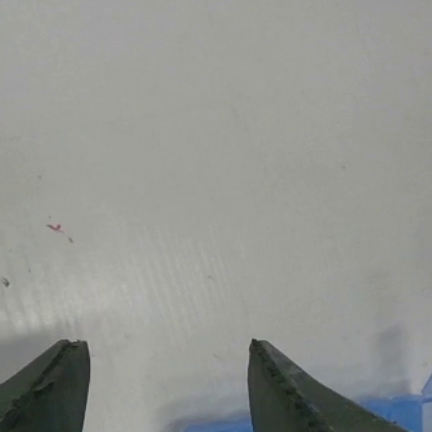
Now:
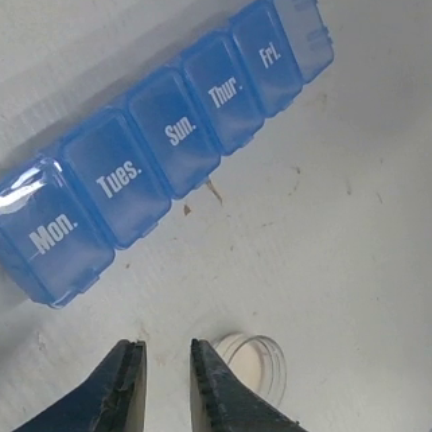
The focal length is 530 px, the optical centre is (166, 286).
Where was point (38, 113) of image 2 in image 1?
hidden
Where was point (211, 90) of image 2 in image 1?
hidden
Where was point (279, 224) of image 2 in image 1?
out of view
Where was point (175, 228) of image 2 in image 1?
out of view
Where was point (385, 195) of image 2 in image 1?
out of view
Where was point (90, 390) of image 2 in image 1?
on the gripper
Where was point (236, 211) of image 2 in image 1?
out of view
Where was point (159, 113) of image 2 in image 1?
out of view
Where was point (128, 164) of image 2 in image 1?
out of view
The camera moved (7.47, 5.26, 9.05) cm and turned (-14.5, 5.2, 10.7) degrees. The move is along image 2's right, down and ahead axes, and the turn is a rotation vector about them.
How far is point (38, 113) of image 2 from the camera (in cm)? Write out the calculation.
Match in image 1: hidden, so can't triangulate
Depth by eye ≈ 17.0 cm
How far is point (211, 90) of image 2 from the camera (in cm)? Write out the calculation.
Match in image 1: hidden, so can't triangulate
Depth by eye ≈ 18.5 cm
